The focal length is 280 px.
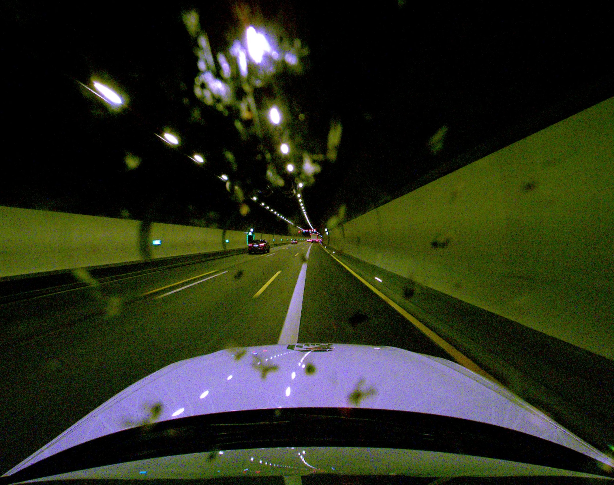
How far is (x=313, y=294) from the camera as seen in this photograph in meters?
8.02

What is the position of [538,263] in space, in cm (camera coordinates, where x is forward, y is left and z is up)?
(451, -371, -33)

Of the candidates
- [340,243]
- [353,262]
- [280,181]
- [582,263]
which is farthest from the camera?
[340,243]

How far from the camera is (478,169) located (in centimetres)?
582

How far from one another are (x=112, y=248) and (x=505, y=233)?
21131mm

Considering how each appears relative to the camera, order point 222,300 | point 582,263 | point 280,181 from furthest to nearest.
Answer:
point 280,181 → point 222,300 → point 582,263

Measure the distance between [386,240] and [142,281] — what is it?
10993 millimetres

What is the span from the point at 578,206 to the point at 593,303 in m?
1.28

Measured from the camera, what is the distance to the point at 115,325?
18.0 feet

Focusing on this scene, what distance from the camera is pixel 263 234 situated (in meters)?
73.5

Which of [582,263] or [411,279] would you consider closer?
[582,263]

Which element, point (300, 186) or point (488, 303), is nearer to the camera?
point (488, 303)

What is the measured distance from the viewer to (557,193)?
413cm

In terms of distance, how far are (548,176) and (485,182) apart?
1454 mm

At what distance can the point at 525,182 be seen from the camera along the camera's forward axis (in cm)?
471

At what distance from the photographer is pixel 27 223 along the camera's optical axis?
41.9ft

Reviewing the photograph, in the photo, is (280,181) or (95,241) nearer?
(95,241)

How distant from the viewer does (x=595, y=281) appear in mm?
3584

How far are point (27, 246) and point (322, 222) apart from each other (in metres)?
51.2

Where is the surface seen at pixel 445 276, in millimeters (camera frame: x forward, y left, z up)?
(7325, -3606, -860)

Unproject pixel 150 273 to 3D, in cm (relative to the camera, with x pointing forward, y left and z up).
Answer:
(1323, 742, -144)

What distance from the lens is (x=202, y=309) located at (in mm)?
6592

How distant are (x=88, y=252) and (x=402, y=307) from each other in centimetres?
1814
